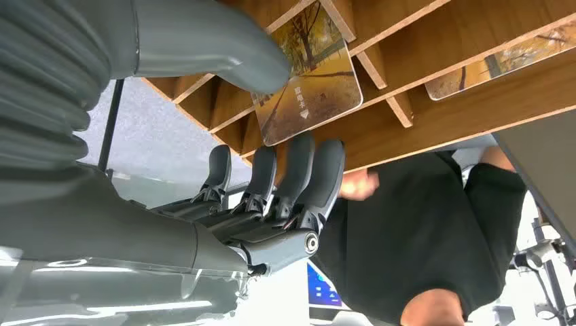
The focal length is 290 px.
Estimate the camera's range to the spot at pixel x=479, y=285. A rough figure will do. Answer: ~51 cm
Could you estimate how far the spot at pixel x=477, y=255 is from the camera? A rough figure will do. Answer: ~51 cm
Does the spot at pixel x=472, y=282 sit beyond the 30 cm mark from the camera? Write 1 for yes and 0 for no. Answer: 1
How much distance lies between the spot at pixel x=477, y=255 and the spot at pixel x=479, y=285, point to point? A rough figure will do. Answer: ~5 cm
